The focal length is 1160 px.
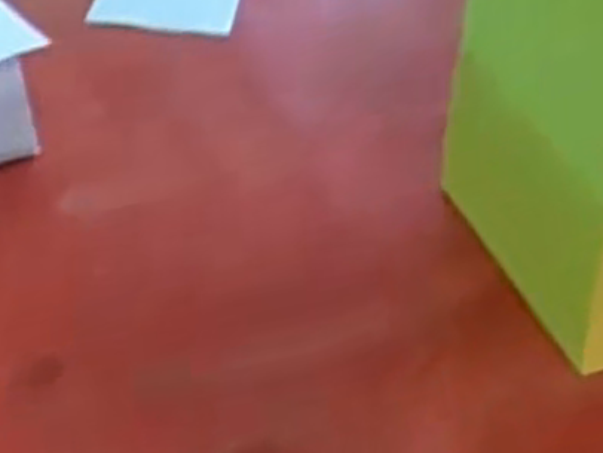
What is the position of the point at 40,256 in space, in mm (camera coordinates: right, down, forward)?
(-149, 17, 657)

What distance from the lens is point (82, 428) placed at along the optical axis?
0.588 m

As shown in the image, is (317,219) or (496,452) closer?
(496,452)

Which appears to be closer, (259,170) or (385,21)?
(259,170)

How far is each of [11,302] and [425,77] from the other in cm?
31.0

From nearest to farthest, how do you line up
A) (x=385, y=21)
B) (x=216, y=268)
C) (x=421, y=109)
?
(x=216, y=268) < (x=421, y=109) < (x=385, y=21)

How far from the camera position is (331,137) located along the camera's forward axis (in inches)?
28.74

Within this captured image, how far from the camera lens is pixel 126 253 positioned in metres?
0.658

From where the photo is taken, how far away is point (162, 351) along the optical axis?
61.6 cm

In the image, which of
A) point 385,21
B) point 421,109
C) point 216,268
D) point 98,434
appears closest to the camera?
point 98,434

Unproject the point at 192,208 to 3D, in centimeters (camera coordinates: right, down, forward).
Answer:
(-6.4, -1.0, 68.0)

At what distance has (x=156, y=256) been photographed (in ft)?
2.153

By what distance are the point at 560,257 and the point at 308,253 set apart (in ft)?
0.461

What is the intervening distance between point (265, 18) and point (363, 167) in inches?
7.56

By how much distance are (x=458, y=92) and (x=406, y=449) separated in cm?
21.6

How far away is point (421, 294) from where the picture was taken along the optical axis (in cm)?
65.8

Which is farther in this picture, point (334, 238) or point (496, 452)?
point (334, 238)

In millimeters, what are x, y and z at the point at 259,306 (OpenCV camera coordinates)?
(-23, 44, 637)

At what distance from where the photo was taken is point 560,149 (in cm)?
59.8

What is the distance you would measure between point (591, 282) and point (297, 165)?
0.198 metres

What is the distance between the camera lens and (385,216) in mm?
690

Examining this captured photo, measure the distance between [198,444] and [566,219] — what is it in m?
0.221

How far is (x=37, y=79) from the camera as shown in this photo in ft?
2.555
